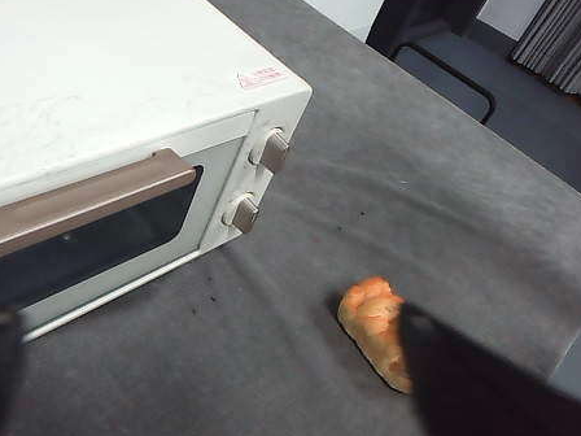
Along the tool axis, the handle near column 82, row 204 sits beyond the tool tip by 19 centimetres.
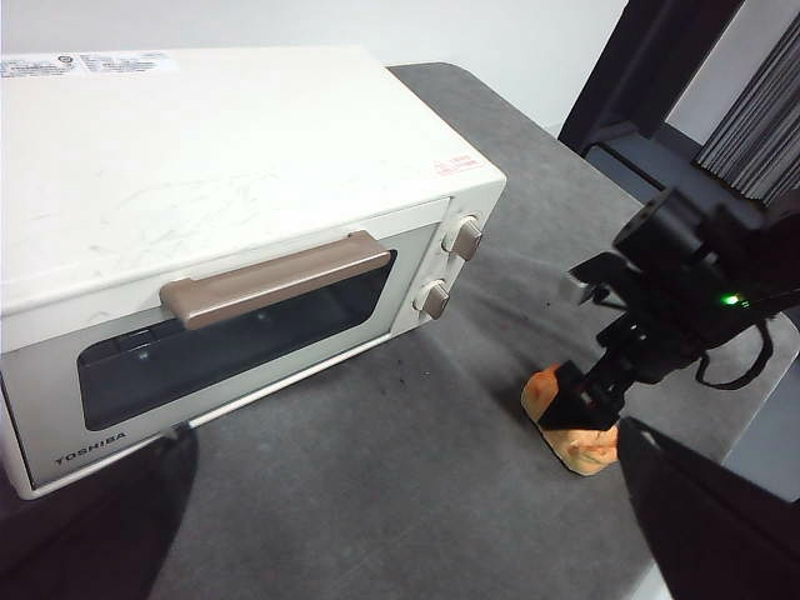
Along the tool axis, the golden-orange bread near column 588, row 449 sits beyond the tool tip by 32 centimetres.
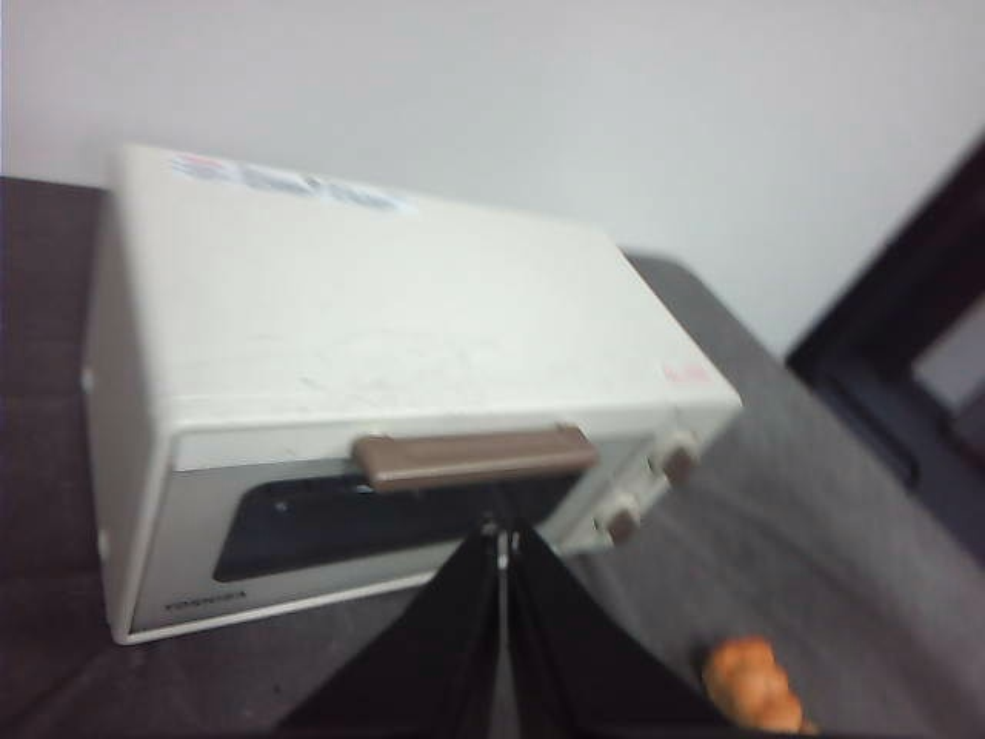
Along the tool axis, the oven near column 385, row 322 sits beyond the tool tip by 25 centimetres.
